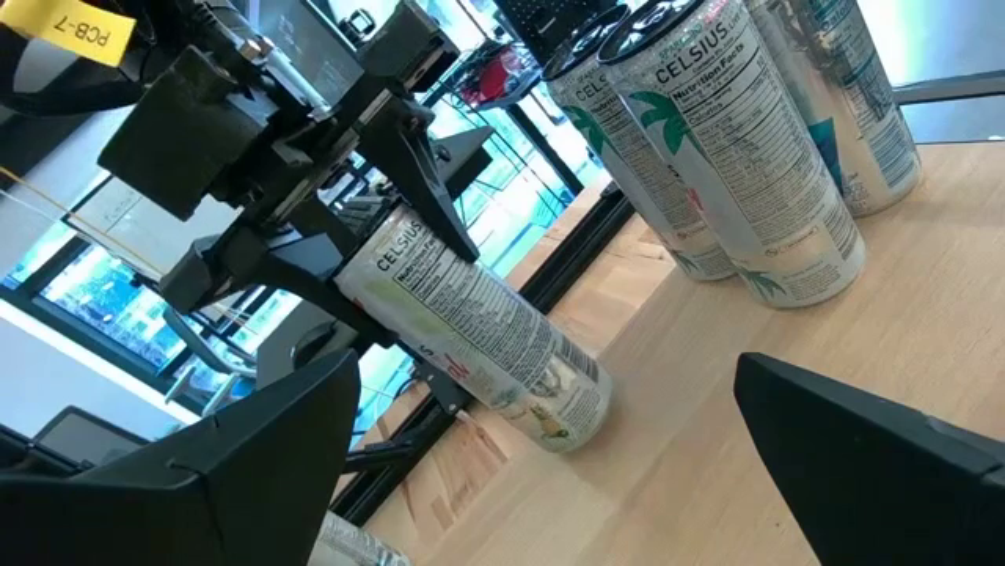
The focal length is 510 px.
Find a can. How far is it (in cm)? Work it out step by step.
Position in the image: (456, 313)
Edge pixels: (449, 374), (514, 293)
Span in pixels = √((514 − 449)² + (374 − 293)²) = 104 px
Actual span ≈ 5.3 cm
Distance = focal length × actual span / span in pixels = 510 × 5.3 / 104 = 26.0 cm
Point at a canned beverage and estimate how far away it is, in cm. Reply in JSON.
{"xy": [693, 73], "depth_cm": 18.7}
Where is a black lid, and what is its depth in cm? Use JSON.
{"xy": [556, 65], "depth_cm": 26.1}
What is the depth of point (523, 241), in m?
3.031
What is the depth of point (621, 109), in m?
0.247
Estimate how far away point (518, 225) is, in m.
3.248
